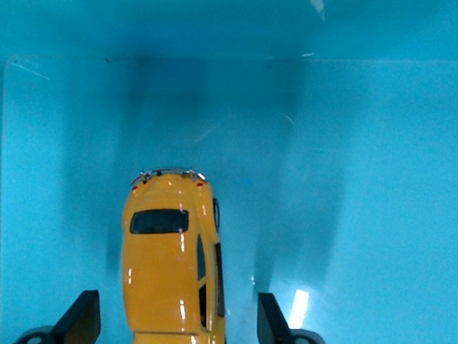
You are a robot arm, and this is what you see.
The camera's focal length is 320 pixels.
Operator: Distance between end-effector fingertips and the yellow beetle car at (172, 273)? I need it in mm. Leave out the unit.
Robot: 35
